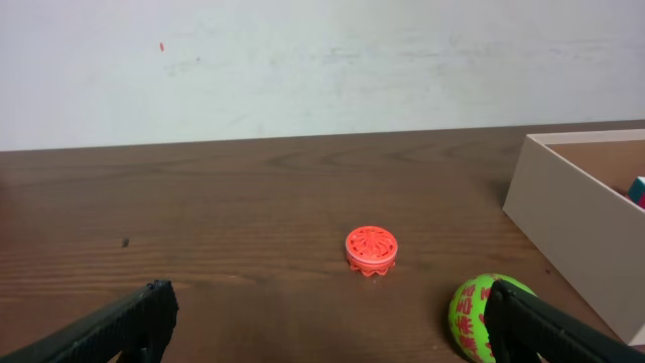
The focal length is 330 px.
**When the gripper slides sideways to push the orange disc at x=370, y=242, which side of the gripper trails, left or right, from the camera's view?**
Left.

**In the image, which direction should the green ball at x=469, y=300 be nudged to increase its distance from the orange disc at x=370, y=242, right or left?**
Right.

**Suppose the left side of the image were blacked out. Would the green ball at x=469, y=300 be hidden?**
No.

